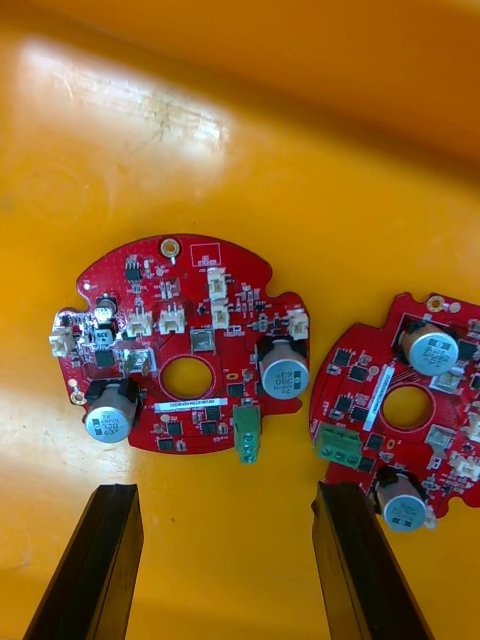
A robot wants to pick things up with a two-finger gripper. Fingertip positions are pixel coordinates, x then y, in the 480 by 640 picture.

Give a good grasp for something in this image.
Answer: [[379, 375], [465, 304]]

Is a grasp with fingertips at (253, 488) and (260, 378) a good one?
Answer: No

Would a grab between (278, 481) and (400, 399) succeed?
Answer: Yes

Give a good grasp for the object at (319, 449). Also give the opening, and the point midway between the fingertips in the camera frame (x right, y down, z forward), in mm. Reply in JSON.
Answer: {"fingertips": [[329, 465], [337, 404]], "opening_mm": 31, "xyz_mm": [41, 51, 157]}

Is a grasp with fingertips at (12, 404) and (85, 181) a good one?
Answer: No

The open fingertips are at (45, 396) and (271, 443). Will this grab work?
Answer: Yes

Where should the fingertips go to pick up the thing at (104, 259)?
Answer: [[162, 436], [199, 211]]

